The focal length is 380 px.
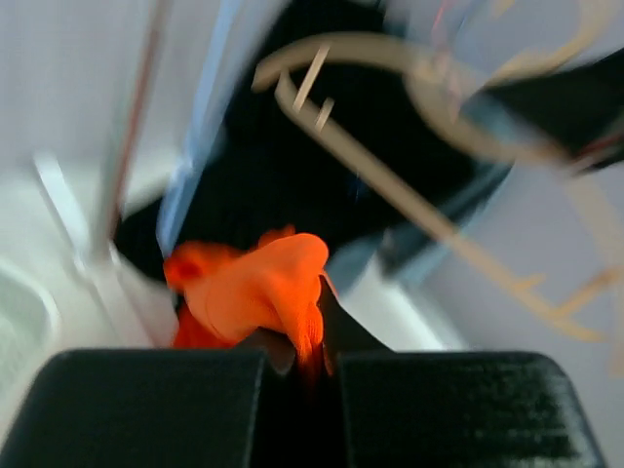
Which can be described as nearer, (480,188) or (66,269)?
(66,269)

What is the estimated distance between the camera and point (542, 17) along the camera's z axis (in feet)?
1.798

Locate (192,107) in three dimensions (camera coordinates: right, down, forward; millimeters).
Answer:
(-217, -229, 670)

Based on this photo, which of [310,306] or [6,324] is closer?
[310,306]

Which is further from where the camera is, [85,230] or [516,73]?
[85,230]

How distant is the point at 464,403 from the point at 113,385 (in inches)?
1.17

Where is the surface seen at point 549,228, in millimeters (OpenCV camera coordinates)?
(385, -14, 622)

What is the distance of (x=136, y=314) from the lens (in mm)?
515

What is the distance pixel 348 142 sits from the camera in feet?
2.163

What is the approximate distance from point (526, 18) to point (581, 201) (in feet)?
0.945

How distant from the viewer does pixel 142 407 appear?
31mm

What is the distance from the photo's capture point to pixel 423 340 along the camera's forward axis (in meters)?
0.716

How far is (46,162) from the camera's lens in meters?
0.569

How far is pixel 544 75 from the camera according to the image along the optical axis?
0.868ft

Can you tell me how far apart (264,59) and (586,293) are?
663mm

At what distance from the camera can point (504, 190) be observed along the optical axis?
0.652 m

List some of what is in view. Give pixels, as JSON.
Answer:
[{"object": "orange cloth", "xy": [263, 288]}]

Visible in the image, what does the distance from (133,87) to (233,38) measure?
337 millimetres
